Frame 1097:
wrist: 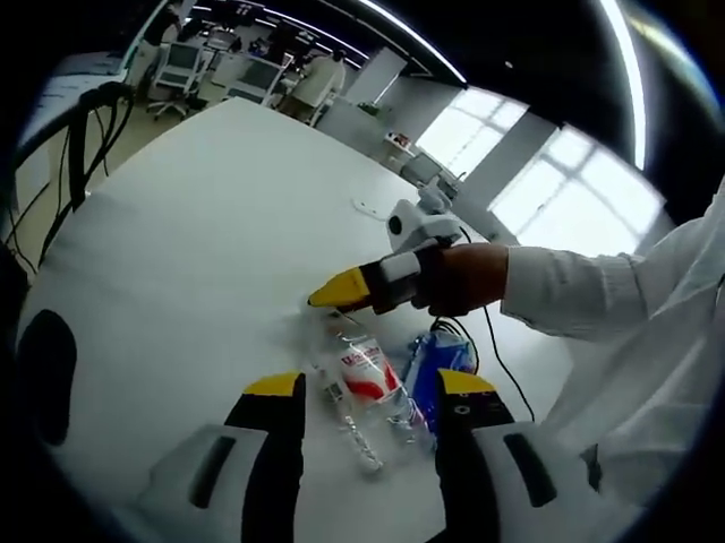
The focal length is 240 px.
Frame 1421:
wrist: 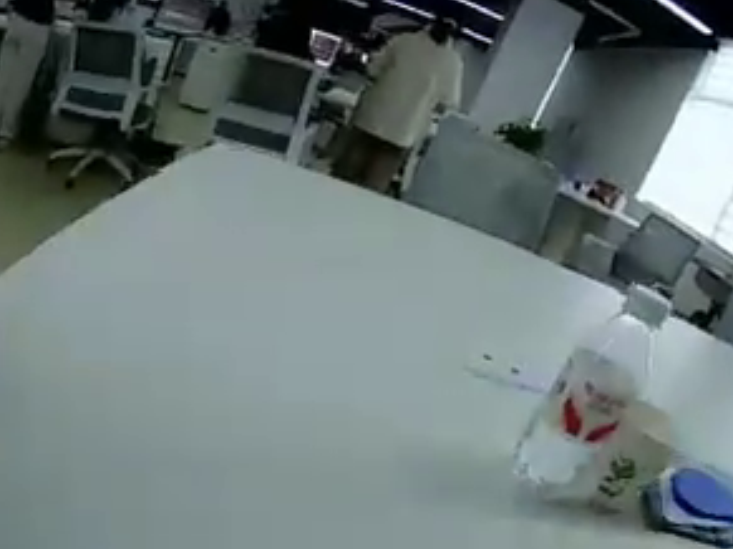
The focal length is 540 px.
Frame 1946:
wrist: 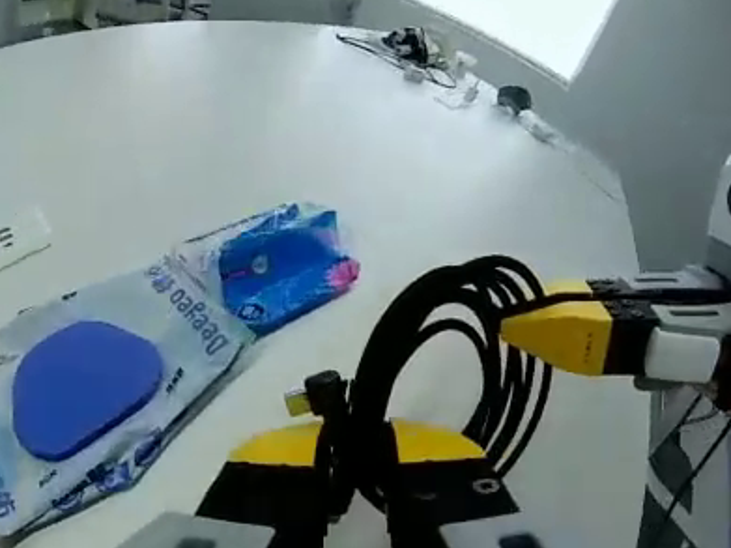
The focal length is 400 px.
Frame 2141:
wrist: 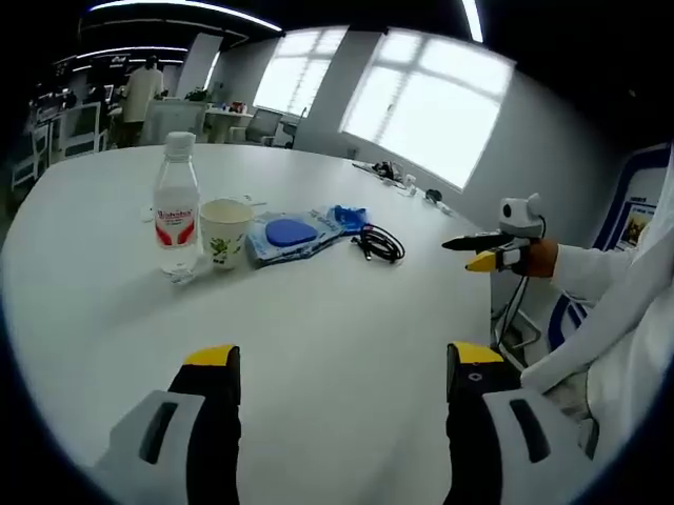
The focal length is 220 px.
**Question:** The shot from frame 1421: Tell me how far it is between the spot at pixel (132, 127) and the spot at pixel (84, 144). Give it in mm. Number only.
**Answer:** 388

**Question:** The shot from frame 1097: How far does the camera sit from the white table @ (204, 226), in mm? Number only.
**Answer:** 225

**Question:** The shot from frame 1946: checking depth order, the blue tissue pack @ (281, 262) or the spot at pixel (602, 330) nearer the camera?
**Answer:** spot at pixel (602, 330)

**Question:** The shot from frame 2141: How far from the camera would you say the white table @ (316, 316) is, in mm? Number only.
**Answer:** 276

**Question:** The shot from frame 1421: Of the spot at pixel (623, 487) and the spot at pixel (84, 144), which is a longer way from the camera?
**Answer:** spot at pixel (84, 144)

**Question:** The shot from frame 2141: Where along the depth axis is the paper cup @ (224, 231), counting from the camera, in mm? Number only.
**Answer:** 235

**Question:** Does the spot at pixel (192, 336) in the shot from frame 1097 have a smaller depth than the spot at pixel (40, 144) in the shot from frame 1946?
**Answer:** yep

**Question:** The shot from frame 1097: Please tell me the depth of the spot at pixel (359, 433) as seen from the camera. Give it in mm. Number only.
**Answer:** 179

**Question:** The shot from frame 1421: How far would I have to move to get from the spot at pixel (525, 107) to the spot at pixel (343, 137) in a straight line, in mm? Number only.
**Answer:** 3410

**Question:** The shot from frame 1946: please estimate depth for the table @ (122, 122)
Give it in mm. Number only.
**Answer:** 389

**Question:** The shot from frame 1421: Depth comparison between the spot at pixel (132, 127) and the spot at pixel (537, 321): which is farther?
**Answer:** spot at pixel (132, 127)

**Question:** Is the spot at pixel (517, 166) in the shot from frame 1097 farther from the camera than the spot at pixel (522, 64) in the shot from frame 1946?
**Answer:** yep

